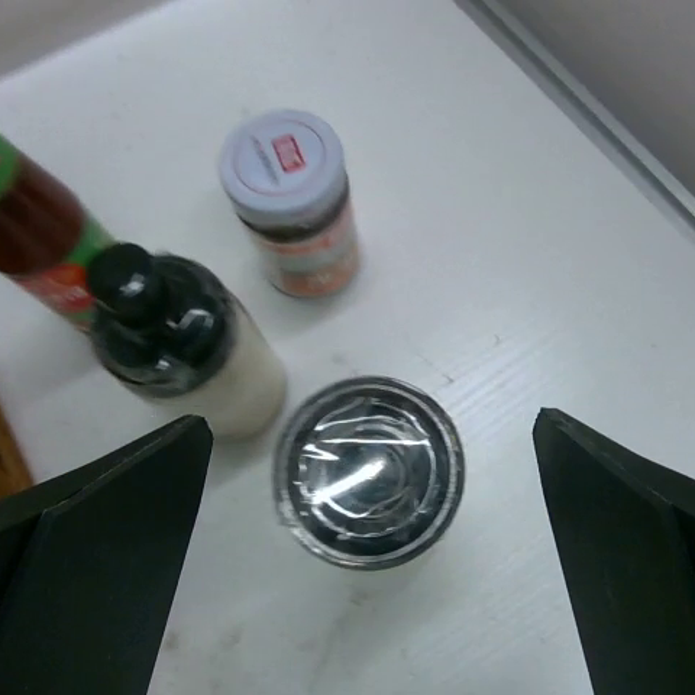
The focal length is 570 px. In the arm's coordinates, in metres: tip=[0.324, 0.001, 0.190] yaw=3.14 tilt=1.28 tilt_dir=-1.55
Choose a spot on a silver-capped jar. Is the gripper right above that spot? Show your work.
Silver-capped jar: at (368, 466)
Going straight down, the gripper lands at: (385, 462)
Gap right in the image ≈ -0.005 m
Gap up in the image ≈ -0.001 m
Image right, in the arm's axes = (cos(yaw), sin(yaw)) = (cos(3.14), sin(3.14)) = (-1.000, 0.002)
Image up, in the arm's axes = (-sin(yaw), cos(yaw)) = (-0.002, -1.000)
Move = gap right * image right + gap up * image up = -0.005 * (-1.000, 0.002) + (-0.001) * (-0.002, -1.000) = (0.005, 0.001) m
New position = tip + move = (0.324, 0.001) + (0.005, 0.001) = (0.329, 0.002) m
Distance to move = sqrt(0.005^2 + 0.001^2) = 0.005 m
Lined up (within 0.02 m)? 0.005 < 0.02, so yes
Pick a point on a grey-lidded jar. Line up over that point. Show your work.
Grey-lidded jar: at (281, 162)
Going straight down, the gripper lands at: (385, 462)
Gap right in the image ≈ -0.050 m
Gap up in the image ≈ 0.151 m
Image right, in the arm's axes = (cos(yaw), sin(yaw)) = (cos(3.14), sin(3.14)) = (-1.000, 0.002)
Image up, in the arm's axes = (-sin(yaw), cos(yaw)) = (-0.002, -1.000)
Move = gap right * image right + gap up * image up = -0.050 * (-1.000, 0.002) + 0.151 * (-0.002, -1.000) = (0.050, -0.151) m
New position = tip + move = (0.324, 0.001) + (0.050, -0.151) = (0.374, -0.150) m
Distance to move = sqrt(0.050^2 + (-0.151)^2) = 0.159 m
Lined up before the move (within 0.02 m)? 0.159 >= 0.02, so no
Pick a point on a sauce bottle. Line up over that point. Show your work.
Sauce bottle: at (12, 210)
Going straight down, the gripper lands at: (385, 462)
Gap right in the image ≈ -0.159 m
Gap up in the image ≈ 0.113 m
Image right, in the arm's axes = (cos(yaw), sin(yaw)) = (cos(3.14), sin(3.14)) = (-1.000, 0.002)
Image up, in the arm's axes = (-sin(yaw), cos(yaw)) = (-0.002, -1.000)
Move = gap right * image right + gap up * image up = -0.159 * (-1.000, 0.002) + 0.113 * (-0.002, -1.000) = (0.159, -0.113) m
New position = tip + move = (0.324, 0.001) + (0.159, -0.113) = (0.483, -0.112) m
Distance to move = sqrt(0.159^2 + (-0.113)^2) = 0.195 m
Lined up before the move (within 0.02 m)? 0.195 >= 0.02, so no
